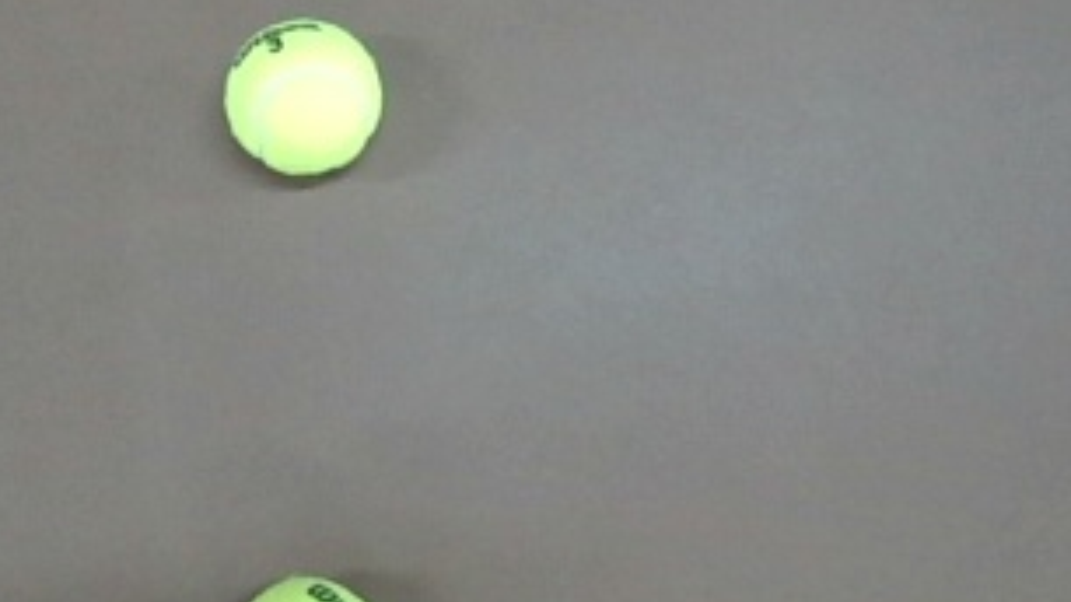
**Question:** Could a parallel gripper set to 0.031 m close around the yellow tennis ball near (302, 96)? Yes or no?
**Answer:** No

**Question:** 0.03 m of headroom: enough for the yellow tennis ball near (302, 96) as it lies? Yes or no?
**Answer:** No

